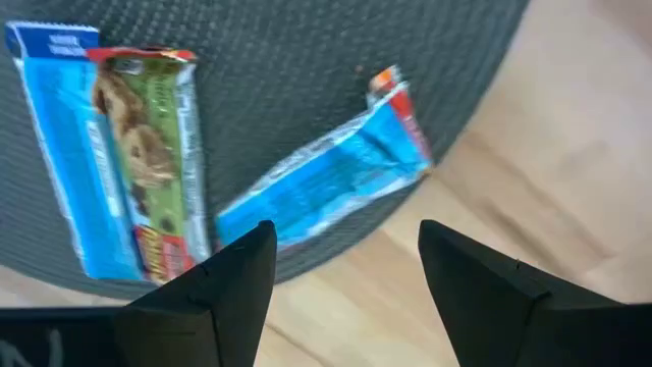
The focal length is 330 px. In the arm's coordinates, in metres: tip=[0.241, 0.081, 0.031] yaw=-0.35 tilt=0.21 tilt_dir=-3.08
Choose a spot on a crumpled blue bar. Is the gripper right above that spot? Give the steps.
Crumpled blue bar: at (326, 173)
Spot straight below the gripper: (364, 200)
Gap right in the image: about -0.015 m
Gap up in the image: about 0.012 m
Image right, in the arm's axes = (cos(yaw), sin(yaw)) = (cos(-0.35), sin(-0.35)) = (0.939, -0.343)
Image up, in the arm's axes = (-sin(yaw), cos(yaw)) = (0.343, 0.939)
Move = gap right * image right + gap up * image up = -0.015 * (0.939, -0.343) + 0.012 * (0.343, 0.939) = (-0.010, 0.016) m
New position = tip + move = (0.241, 0.081) + (-0.010, 0.016) = (0.231, 0.097) m
Length of the move = sqrt((-0.010)^2 + 0.016^2) = 0.019 m
Lined up (within 0.02 m)? 0.019 < 0.02, so yes
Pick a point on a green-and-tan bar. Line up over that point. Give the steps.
Green-and-tan bar: at (148, 144)
Spot straight below the gripper: (364, 200)
Gap right in the image: about -0.088 m
Gap up in the image: about 0.021 m
Image right, in the arm's axes = (cos(yaw), sin(yaw)) = (cos(-0.35), sin(-0.35)) = (0.939, -0.343)
Image up, in the arm's axes = (-sin(yaw), cos(yaw)) = (0.343, 0.939)
Move = gap right * image right + gap up * image up = -0.088 * (0.939, -0.343) + 0.021 * (0.343, 0.939) = (-0.075, 0.050) m
New position = tip + move = (0.241, 0.081) + (-0.075, 0.050) = (0.166, 0.131) m
Length of the move = sqrt((-0.075)^2 + 0.050^2) = 0.090 m
Lined up already (within 0.02 m)? 0.090 >= 0.02, so no
